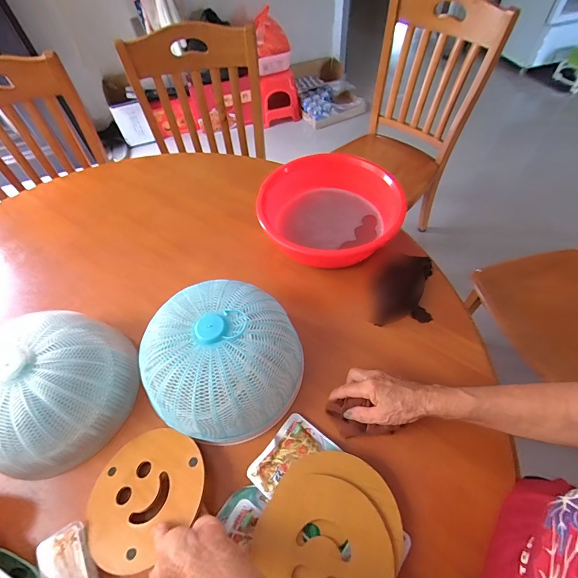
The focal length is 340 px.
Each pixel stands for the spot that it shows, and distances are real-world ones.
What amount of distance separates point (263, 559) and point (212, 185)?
0.711m

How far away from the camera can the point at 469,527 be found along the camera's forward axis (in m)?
0.429

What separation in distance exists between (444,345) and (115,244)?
68.0 cm

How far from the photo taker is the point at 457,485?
1.485 feet

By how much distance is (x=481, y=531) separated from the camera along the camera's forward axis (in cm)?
42.6

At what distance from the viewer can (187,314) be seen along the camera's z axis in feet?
1.569

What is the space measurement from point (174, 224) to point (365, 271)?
1.421 ft

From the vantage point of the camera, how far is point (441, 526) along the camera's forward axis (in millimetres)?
432

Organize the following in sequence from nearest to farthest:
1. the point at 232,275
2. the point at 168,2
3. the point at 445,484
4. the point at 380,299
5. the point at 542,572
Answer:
the point at 542,572, the point at 445,484, the point at 380,299, the point at 232,275, the point at 168,2

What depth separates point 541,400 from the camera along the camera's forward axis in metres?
0.374

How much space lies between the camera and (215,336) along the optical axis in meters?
0.446

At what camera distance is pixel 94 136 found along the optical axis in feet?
3.612

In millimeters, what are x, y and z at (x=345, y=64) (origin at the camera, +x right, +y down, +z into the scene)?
(375, -1506, 2243)

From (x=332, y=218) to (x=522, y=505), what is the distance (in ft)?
1.788

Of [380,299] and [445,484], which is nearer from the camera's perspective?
[445,484]

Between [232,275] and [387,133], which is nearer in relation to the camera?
[232,275]

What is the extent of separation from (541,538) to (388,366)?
28.3cm

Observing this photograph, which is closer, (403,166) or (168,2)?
(403,166)

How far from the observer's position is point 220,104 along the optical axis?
112.2 cm

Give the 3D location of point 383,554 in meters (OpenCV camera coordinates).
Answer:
(0.110, 0.310, 0.391)

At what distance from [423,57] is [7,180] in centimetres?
148.0

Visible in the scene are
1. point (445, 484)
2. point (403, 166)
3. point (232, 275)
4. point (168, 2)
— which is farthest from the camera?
point (168, 2)

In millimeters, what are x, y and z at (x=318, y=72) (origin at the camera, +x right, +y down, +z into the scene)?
(205, -1520, 2349)
